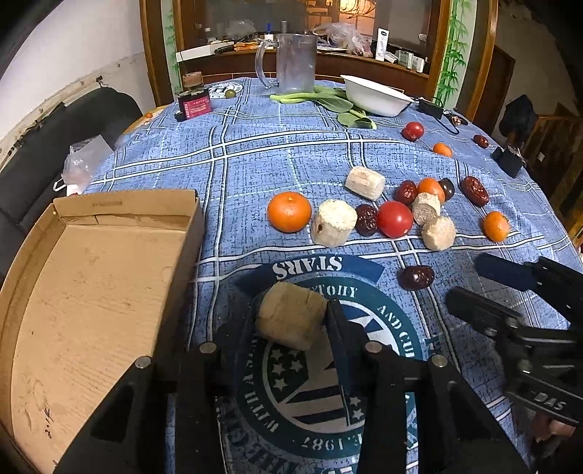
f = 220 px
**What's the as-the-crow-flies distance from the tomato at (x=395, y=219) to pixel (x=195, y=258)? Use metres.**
About 0.153 m.

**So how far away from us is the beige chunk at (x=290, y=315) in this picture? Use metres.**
About 0.106 m.

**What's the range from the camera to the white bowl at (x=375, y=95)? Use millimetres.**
About 303 mm.

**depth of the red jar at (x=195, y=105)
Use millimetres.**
About 304 mm.

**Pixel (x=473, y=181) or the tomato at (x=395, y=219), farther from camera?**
Pixel (x=473, y=181).

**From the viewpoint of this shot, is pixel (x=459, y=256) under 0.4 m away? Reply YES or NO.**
YES.

